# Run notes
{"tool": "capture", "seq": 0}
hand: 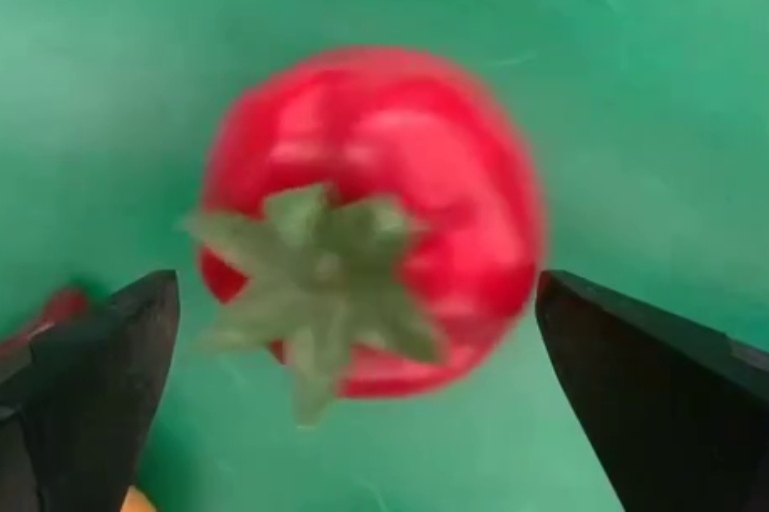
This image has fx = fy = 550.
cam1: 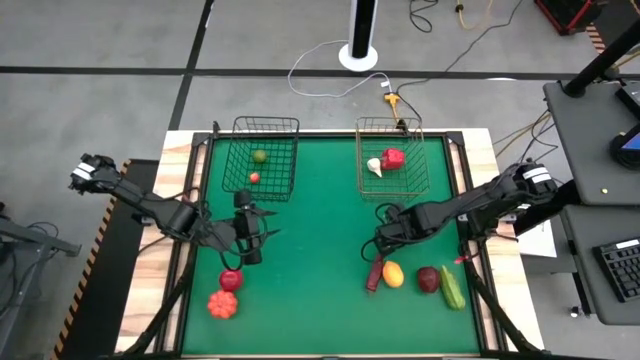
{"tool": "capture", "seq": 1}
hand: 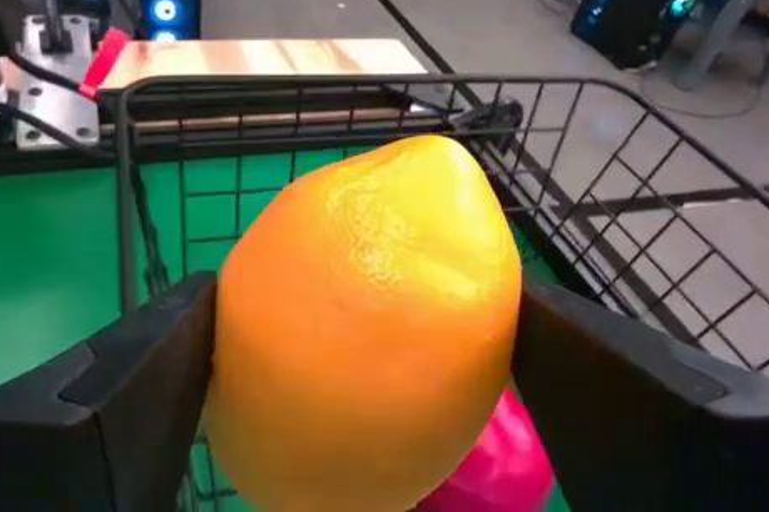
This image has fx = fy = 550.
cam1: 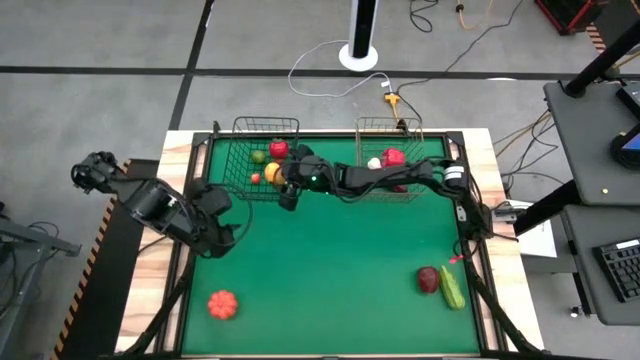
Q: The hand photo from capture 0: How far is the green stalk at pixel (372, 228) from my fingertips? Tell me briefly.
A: Something like 0.024m.
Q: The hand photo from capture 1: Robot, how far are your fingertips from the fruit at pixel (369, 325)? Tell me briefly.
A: Close to 0.023m.
